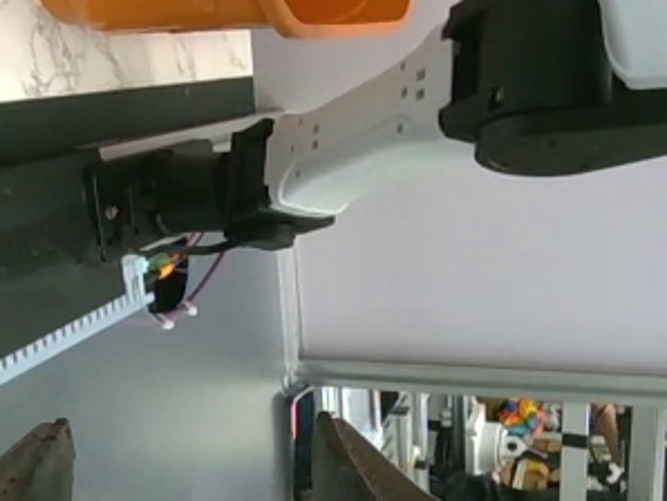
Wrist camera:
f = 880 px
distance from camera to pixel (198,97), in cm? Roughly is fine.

78

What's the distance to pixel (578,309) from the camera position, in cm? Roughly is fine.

93

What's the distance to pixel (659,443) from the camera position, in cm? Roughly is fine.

104

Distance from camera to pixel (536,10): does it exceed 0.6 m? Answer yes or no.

no

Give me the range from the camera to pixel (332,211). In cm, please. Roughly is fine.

62

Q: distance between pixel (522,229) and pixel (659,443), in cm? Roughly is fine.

32

